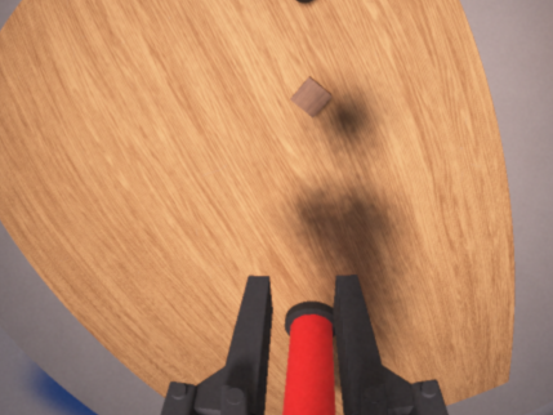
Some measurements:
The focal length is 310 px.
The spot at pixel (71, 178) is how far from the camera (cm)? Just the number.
42.4
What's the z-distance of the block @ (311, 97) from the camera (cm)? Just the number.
30.7
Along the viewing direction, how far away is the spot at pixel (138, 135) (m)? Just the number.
0.381
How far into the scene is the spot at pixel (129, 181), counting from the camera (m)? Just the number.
0.413
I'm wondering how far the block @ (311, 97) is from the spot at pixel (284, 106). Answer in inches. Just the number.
1.8
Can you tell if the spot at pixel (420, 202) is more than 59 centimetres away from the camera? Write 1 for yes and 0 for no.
0
